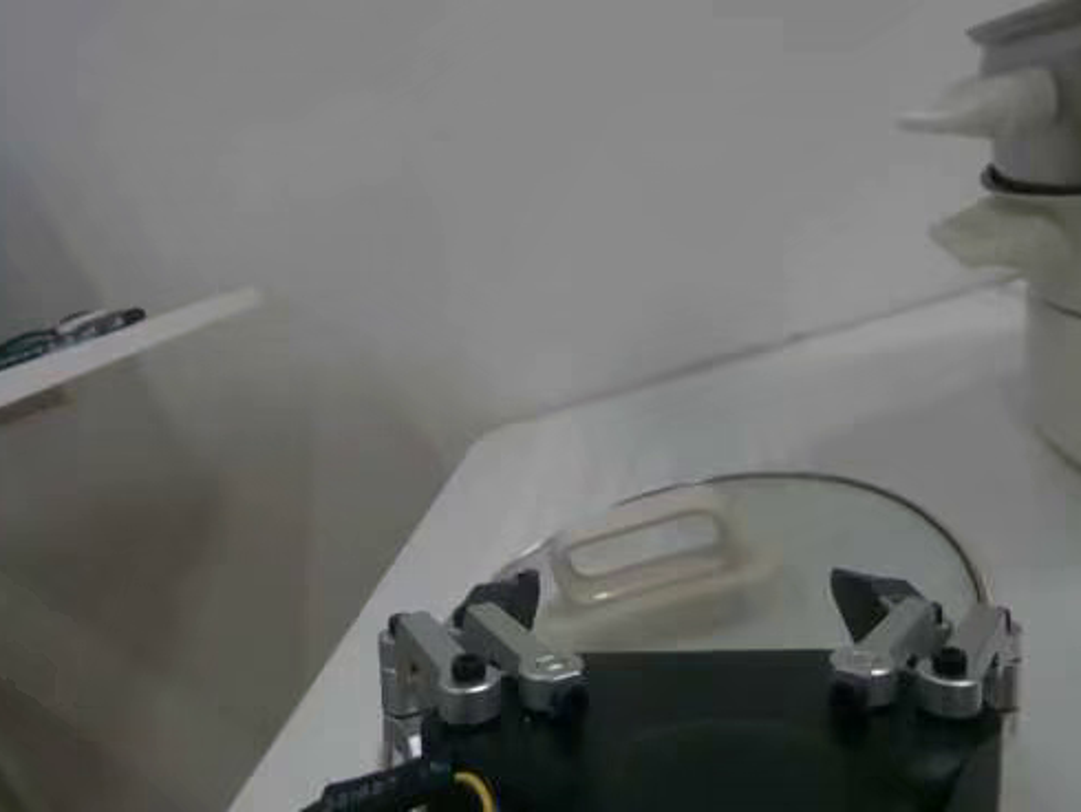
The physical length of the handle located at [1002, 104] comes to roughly 6.8 cm.
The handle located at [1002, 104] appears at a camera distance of 29.5 cm.
